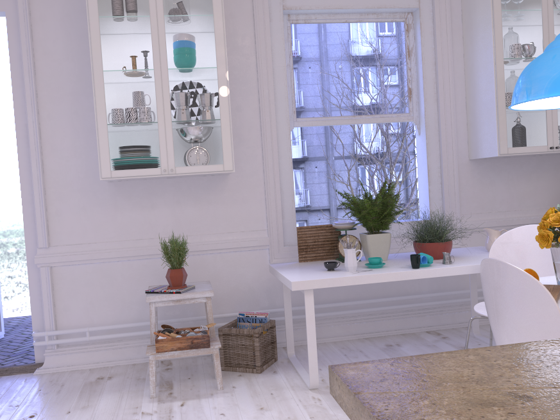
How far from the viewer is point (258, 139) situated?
3987 millimetres

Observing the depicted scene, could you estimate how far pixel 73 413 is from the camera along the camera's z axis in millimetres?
2985

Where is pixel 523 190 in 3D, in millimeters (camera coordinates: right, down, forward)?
(1848, -151, 4365)

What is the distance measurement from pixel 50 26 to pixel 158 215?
1.42 m

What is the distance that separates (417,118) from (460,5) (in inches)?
34.4

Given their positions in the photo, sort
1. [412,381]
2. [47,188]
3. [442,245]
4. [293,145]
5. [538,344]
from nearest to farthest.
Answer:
[412,381] < [538,344] < [442,245] < [47,188] < [293,145]

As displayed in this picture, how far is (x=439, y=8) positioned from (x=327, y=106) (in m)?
1.08

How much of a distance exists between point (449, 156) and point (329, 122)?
3.05 ft

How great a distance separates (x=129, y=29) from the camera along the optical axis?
11.2 ft

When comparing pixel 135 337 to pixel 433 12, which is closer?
pixel 135 337

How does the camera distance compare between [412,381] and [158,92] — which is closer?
[412,381]

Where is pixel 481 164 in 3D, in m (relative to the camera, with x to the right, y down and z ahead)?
(1.51, -0.34, 4.30)

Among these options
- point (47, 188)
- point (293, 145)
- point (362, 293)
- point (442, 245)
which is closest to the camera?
point (442, 245)

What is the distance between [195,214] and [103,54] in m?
1.19

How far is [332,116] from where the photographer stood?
4.23 meters

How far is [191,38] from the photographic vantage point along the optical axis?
3.49 m

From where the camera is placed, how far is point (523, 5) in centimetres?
389

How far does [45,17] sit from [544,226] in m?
3.24

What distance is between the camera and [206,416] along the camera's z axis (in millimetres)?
2841

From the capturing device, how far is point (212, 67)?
11.5ft

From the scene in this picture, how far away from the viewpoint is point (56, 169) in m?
3.74

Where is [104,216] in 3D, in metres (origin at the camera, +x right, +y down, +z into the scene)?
(-1.18, 0.04, 3.81)

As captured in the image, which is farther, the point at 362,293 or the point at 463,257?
the point at 362,293
